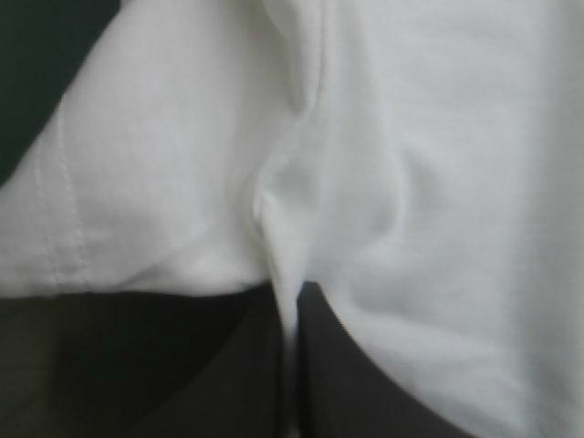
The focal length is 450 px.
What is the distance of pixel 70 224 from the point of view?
4.22 inches

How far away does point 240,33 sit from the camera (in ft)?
0.401

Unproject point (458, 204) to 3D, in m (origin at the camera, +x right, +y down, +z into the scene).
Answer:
(0.047, 0.002, 0.126)

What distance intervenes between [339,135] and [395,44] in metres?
0.034

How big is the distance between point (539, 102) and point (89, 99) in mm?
127

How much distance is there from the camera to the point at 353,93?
4.82 inches

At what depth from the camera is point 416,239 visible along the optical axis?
0.123m

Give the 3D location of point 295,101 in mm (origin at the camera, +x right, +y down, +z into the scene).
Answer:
(2, -25, 120)

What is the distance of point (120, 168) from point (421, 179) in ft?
0.258

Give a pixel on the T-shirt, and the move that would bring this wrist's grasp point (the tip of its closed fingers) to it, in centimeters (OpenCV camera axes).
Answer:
(438, 182), offset (4.0, -3.6, 0.5)

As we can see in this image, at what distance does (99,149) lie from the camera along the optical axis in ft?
0.359

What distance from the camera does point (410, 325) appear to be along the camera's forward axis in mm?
122

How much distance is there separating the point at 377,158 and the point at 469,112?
3.4 cm

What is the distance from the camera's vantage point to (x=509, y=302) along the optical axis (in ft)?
0.419

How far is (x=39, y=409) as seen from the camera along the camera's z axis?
111mm
